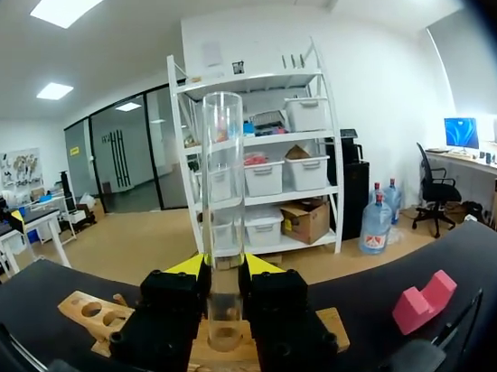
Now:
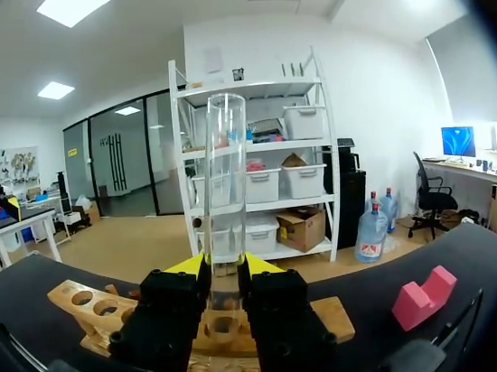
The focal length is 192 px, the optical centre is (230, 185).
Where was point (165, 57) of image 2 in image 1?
[164, 52]
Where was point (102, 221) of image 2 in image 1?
[107, 218]
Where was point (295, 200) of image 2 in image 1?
[298, 193]
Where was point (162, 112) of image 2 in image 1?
[162, 107]
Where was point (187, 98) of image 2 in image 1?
[187, 93]
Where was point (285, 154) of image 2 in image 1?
[287, 147]
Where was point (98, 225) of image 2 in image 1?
[104, 222]
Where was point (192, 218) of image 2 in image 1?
[197, 212]
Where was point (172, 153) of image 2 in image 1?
[174, 147]
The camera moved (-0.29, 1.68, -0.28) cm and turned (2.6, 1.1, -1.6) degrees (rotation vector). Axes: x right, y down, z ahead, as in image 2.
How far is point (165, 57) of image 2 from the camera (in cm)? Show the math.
Match in image 1: (164, 52)
Lens distortion: too large to triangulate
Depth: about 238.5 cm
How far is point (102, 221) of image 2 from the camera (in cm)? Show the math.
Match in image 1: (107, 218)
Lens distortion: too large to triangulate
Depth: about 318.6 cm
